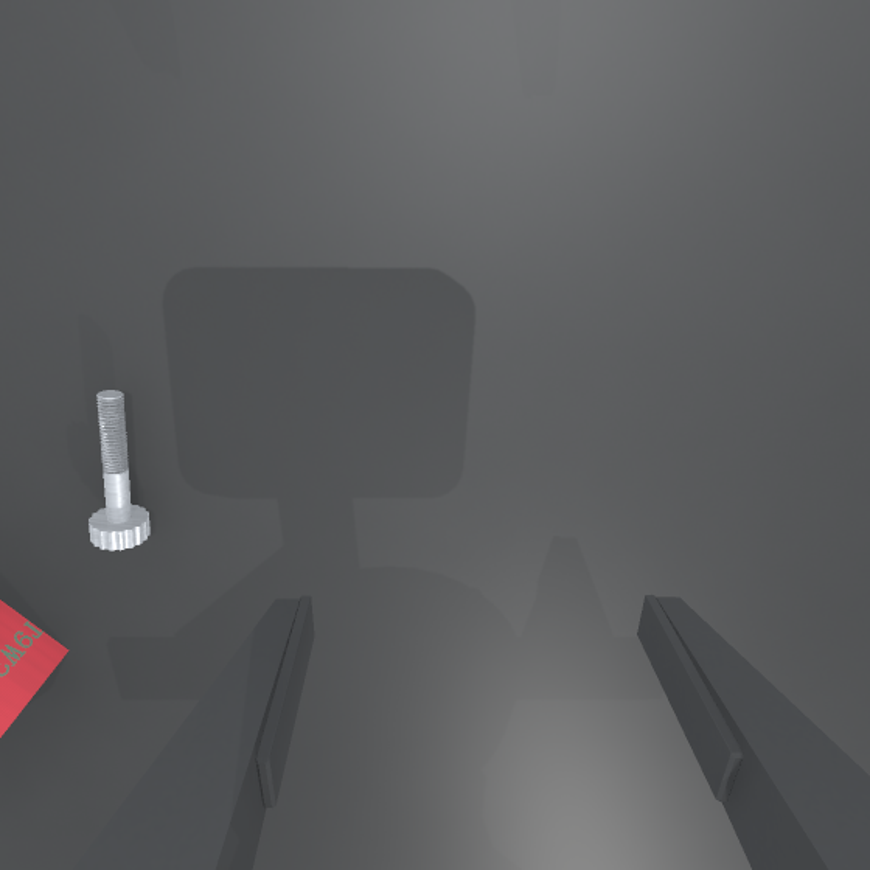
Could you work out the full three-part move from my fingertips to the spot at (810, 25)?
Answer: right by 2.3 in; up by 3.5 in; forward by 1.7 in
What's the left-right and up-down distance between where the gripper is pointing and the spot at (106, 219)?
Answer: left by 2.7 in; up by 2.3 in
Please state the horizontal and vertical adjustment that aligns the gripper's axis with the spot at (460, 448).
Answer: left by 0.0 in; up by 0.4 in
From the jaws, how far left or right is the bolt seen at (118, 513)?
Answer: left by 3.0 in
Camera distance of the spot at (460, 448)?
Answer: ~5.1 in
Give me the depth of the bolt seen at (118, 513).
Answer: ~5.0 in
If the end effector travels 2.6 in straight along where it's pointed, does it stop short of the spot at (106, 219)? Answer yes or no.
Answer: no
